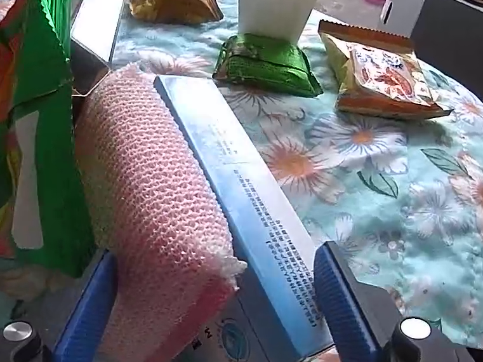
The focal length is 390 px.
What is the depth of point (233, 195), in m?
0.130
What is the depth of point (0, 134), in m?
0.221
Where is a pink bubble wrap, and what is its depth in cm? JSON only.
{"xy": [154, 196], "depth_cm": 11.1}
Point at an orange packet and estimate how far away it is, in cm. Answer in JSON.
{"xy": [383, 75], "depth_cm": 27.9}
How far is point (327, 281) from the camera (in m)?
0.101
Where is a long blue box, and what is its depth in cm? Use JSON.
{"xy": [256, 209], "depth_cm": 12.9}
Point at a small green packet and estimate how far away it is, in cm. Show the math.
Pixel: (265, 63)
Endpoints: (218, 54), (312, 71)
Size in the image = √((312 - 218)² + (71 - 54)²) = 96 px
Physical size ≈ 7.1 cm
Depth = focal length × physical size / size in the image = 390 × 7.1 / 96 = 28.8 cm
